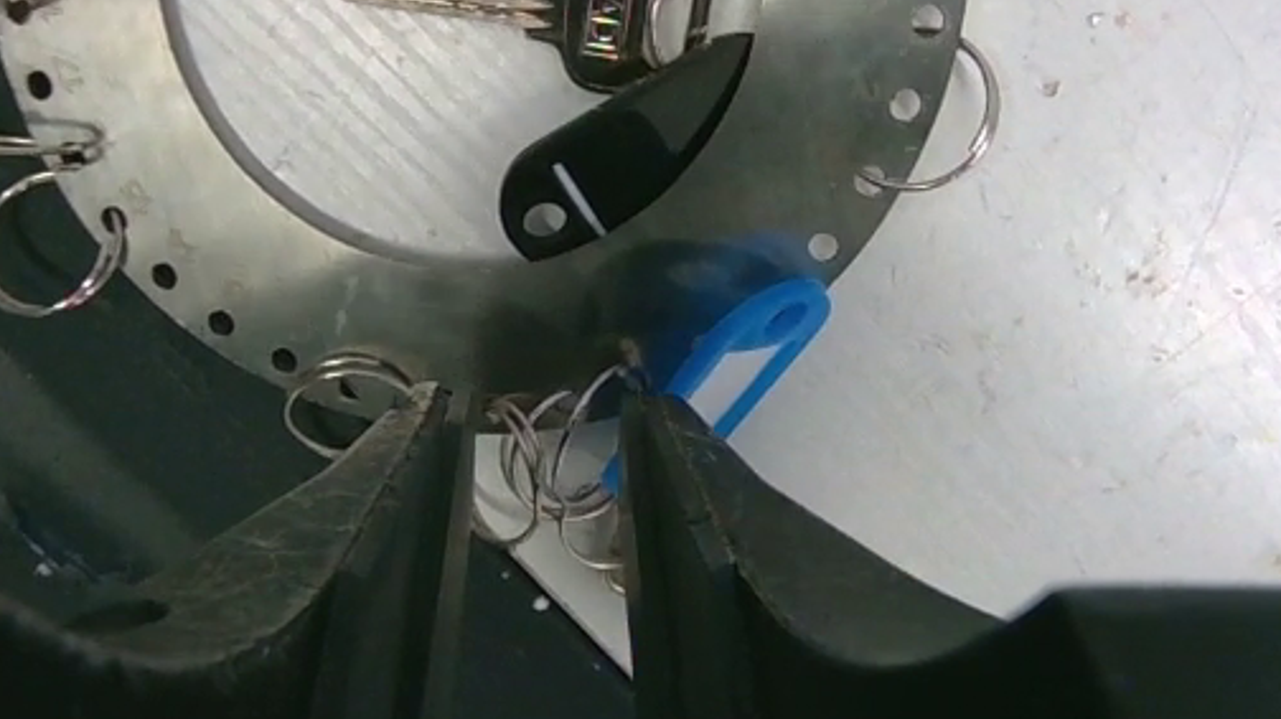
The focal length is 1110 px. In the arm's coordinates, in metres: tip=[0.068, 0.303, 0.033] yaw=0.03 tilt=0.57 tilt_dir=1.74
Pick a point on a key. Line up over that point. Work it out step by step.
Key: at (575, 1)
Spot straight below the gripper: (556, 342)
Gap right in the image ≈ 0.003 m
Gap up in the image ≈ 0.052 m
Image right, in the arm's axes = (cos(yaw), sin(yaw)) = (cos(0.03), sin(0.03)) = (1.000, 0.030)
Image up, in the arm's axes = (-sin(yaw), cos(yaw)) = (-0.030, 1.000)
Move = gap right * image right + gap up * image up = 0.003 * (1.000, 0.030) + 0.052 * (-0.030, 1.000) = (0.001, 0.052) m
New position = tip + move = (0.068, 0.303) + (0.001, 0.052) = (0.069, 0.355) m
Distance to move = sqrt(0.001^2 + 0.052^2) = 0.052 m
Lined up before moving (within 0.02 m)? 0.052 >= 0.02, so no
